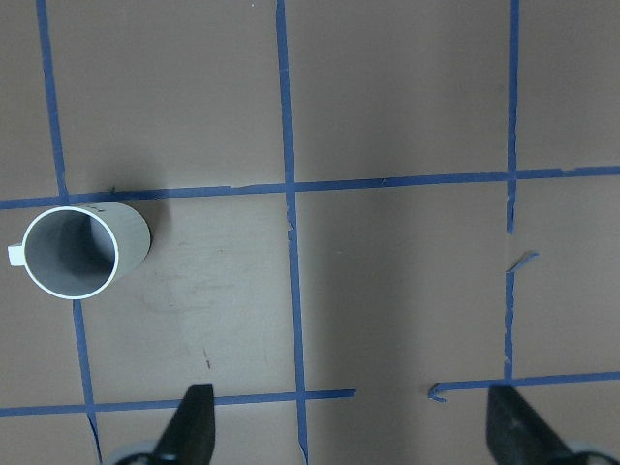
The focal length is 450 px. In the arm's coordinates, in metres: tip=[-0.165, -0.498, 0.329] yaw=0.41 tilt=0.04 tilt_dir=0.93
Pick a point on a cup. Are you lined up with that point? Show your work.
Cup: at (76, 249)
Where the gripper would land: (316, 258)
Gap right in the image ~ -0.250 m
Gap up in the image ~ 0.018 m
Image right, in the arm's axes = (cos(yaw), sin(yaw)) = (cos(0.41), sin(0.41)) = (0.917, 0.399)
Image up, in the arm's axes = (-sin(yaw), cos(yaw)) = (-0.399, 0.917)
Move = gap right * image right + gap up * image up = -0.250 * (0.917, 0.399) + 0.018 * (-0.399, 0.917) = (-0.236, -0.083) m
Target = tip + move = (-0.165, -0.498) + (-0.236, -0.083) = (-0.401, -0.581) m
Length of the move = sqrt((-0.236)**2 + (-0.083)**2) = 0.250 m
Lined up (within 0.02 m)? 0.250 >= 0.02, so no
